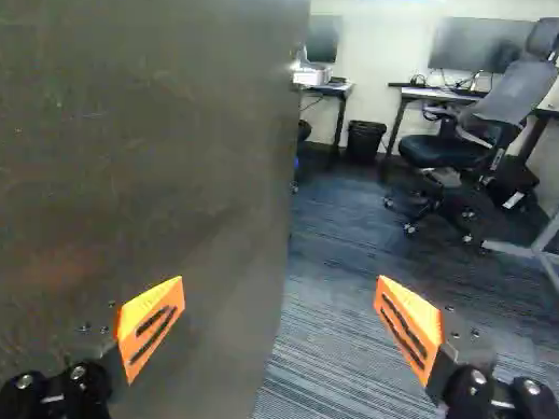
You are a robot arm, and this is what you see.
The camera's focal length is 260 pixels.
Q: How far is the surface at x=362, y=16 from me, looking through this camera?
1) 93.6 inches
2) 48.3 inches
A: 1)
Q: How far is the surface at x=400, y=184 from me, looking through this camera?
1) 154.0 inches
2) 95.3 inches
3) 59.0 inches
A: 2)
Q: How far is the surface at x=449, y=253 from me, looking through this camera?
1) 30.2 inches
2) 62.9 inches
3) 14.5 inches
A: 2)
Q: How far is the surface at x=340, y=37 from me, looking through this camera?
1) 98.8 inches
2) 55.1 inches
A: 1)
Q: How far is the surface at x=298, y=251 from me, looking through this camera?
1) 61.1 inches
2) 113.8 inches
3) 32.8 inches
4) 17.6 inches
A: 1)
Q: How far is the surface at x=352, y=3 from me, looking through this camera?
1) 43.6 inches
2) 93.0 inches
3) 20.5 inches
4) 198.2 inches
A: 2)
